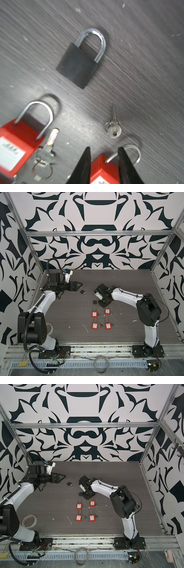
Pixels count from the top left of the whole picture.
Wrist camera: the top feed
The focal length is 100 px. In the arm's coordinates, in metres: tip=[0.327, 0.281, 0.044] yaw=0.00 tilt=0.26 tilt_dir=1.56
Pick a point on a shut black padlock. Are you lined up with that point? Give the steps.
Shut black padlock: at (79, 65)
Spot straight below the gripper: (104, 131)
Offset right in the image ≈ -0.023 m
Offset up in the image ≈ 0.073 m
Image right, in the arm's axes = (cos(yaw), sin(yaw)) = (cos(0.00), sin(0.00)) = (1.000, 0.000)
Image up, in the arm's axes = (-sin(yaw), cos(yaw)) = (0.000, 1.000)
Move = offset right × image right + offset up × image up = -0.023 × (1.000, 0.000) + 0.073 × (0.000, 1.000) = (-0.023, 0.073) m
New position = tip + move = (0.327, 0.281) + (-0.023, 0.073) = (0.304, 0.354) m
Distance to move = √((-0.023)² + 0.073²) = 0.077 m
Lined up (within 0.02 m)? 0.077 ≥ 0.02, so no
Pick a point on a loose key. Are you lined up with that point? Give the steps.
Loose key: at (113, 127)
Spot straight below the gripper: (104, 131)
Offset right in the image ≈ 0.012 m
Offset up in the image ≈ 0.005 m
Image right, in the arm's axes = (cos(yaw), sin(yaw)) = (cos(0.00), sin(0.00)) = (1.000, 0.000)
Image up, in the arm's axes = (-sin(yaw), cos(yaw)) = (0.000, 1.000)
Move = offset right × image right + offset up × image up = 0.012 × (1.000, 0.000) + 0.005 × (0.000, 1.000) = (0.012, 0.005) m
New position = tip + move = (0.327, 0.281) + (0.012, 0.005) = (0.339, 0.286) m
Distance to move = √(0.012² + 0.005²) = 0.013 m
Lined up (within 0.02 m)? 0.013 < 0.02, so yes
